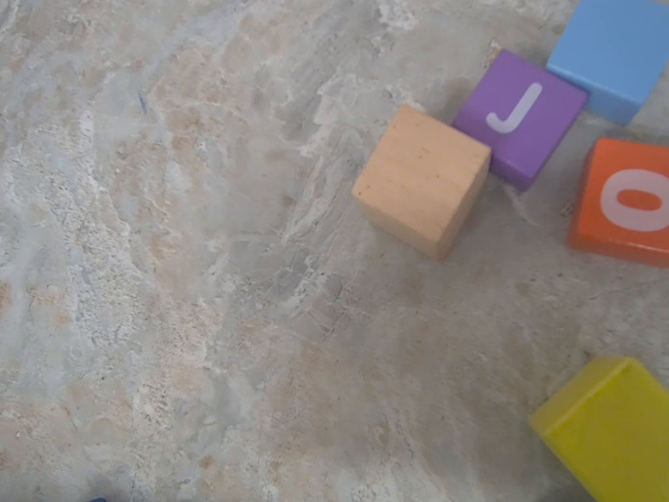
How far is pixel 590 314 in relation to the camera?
0.15 meters

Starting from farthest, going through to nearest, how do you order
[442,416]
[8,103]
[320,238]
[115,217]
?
[8,103], [115,217], [320,238], [442,416]

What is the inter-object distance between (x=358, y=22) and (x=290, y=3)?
3.0cm

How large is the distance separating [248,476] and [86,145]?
147 mm

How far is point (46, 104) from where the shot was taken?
8.64 inches

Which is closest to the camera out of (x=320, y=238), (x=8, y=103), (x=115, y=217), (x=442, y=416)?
(x=442, y=416)

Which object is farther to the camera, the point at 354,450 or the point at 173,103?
the point at 173,103

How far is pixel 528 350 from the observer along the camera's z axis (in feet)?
0.49

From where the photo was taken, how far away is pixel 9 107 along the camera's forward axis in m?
0.23

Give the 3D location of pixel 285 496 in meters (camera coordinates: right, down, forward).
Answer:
(-0.017, 0.079, 0.161)

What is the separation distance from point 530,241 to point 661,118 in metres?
0.05

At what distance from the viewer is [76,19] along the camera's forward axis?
0.731 ft

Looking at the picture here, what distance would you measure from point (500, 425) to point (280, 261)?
0.09 m

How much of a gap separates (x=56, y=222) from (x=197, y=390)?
9.6 cm

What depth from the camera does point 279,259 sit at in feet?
0.58

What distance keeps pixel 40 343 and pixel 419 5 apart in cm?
19.7

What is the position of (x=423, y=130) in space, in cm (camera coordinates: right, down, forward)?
(2.6, -3.2, 14.0)

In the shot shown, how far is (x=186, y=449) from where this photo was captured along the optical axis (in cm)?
17.4

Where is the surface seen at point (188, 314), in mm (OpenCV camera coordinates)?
(-56, 23, 183)

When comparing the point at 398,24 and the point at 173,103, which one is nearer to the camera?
the point at 398,24

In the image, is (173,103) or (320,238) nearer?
(320,238)

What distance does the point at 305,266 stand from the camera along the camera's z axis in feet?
0.57

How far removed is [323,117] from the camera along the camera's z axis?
18.3cm
